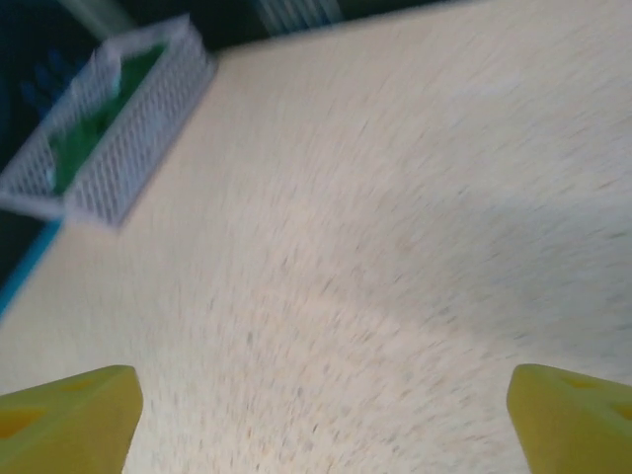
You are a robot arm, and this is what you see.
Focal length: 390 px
Which is further off, the surface at 506,449 or the surface at 126,108?
=> the surface at 126,108
Report the depth value at the surface at 254,22. (in mm)
=> roughly 592 mm
Depth to the surface at 394,267, please. (in mm)
=> roughly 308 mm
What's the camera's distance to the surface at 152,200? (in mm)
=> roughly 526 mm
How far does the camera sit from the surface at 19,270? (in mm)
=> roughly 616 mm
The surface at 612,369 — depth? (in mm)
=> roughly 214 mm
How long would a straight line from the surface at 254,22 to the surface at 126,108 be? (in mm)
=> roughly 238 mm
Give the 3D distance separating the surface at 19,270 and the surface at 612,369. (in mm)
=> roughly 761 mm
